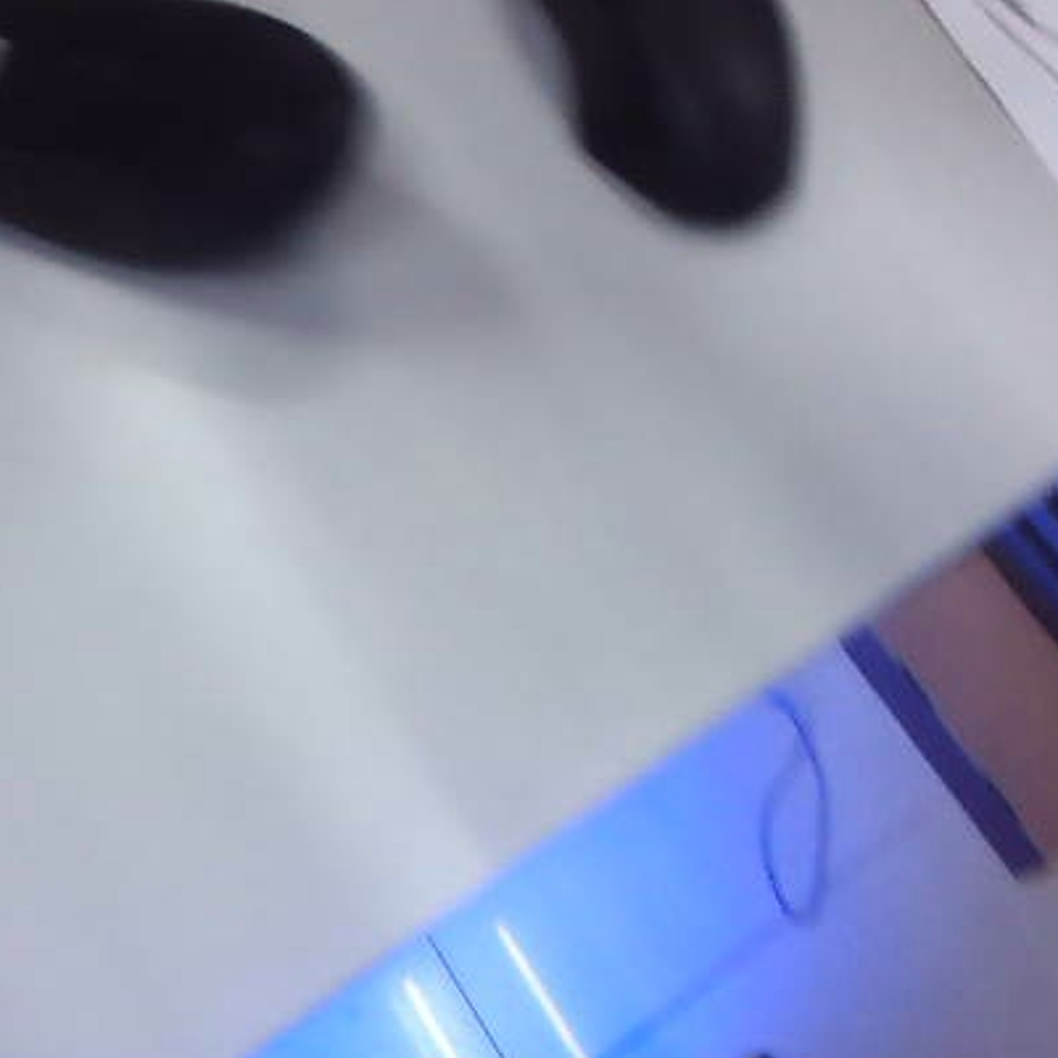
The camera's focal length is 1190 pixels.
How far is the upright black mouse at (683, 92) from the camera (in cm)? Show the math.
True size: about 6.1 cm
Edges: (571, 92), (798, 92)
Size in pixels = 798 - 571 = 227 px
Distance = focal length * true size / size in pixels = 1190 * 6.1 / 227 = 32.0 cm
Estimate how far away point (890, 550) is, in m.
0.31
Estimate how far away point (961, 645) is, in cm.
120.3
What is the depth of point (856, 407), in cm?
32.5
